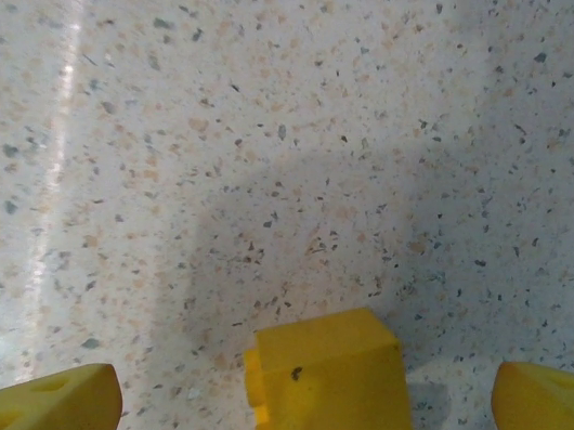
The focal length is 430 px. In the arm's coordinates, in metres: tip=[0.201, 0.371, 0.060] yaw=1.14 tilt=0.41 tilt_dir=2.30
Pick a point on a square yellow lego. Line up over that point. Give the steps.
Square yellow lego: at (325, 377)
Going straight down, the gripper lands at: (289, 342)
Error right in the picture: about 0.008 m
Error up in the picture: about -0.007 m
Picture right, in the arm's axes = (cos(yaw), sin(yaw)) = (cos(1.14), sin(1.14)) = (0.418, 0.909)
Picture up, in the arm's axes = (-sin(yaw), cos(yaw)) = (-0.909, 0.418)
Move = error right * picture right + error up * picture up = 0.008 * (0.418, 0.909) + (-0.007) * (-0.909, 0.418) = (0.010, 0.004) m
New position = tip + move = (0.201, 0.371) + (0.010, 0.004) = (0.211, 0.375) m
Distance to move = sqrt(0.010^2 + 0.004^2) = 0.011 m
Lined up before moving (within 0.02 m)? 0.011 < 0.02, so yes
